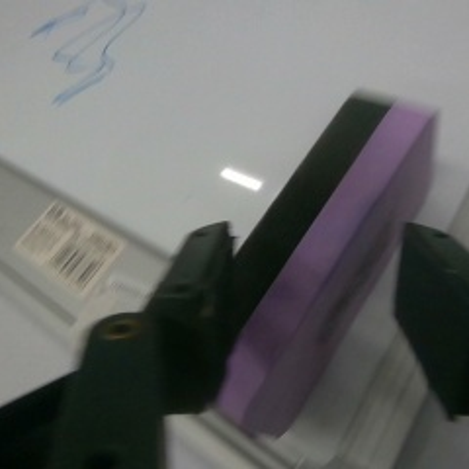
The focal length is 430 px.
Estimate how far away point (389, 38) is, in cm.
21.9
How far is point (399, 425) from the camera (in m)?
0.14
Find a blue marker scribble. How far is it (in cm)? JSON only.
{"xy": [83, 53], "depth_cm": 28.2}
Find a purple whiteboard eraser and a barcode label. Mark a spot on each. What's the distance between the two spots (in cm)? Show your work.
Purple whiteboard eraser: at (321, 243), depth: about 12.2 cm
Barcode label: at (65, 243), depth: about 20.7 cm
Gap in the image plane: about 11.5 cm
Depth gap = 20.7 - 12.2 = 8.5 cm
Distance = sqrt(gap in the image plane^2 + depth gap^2) = sqrt(11.5^2 + 8.5^2) = 14.3 cm
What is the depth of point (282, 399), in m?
0.13
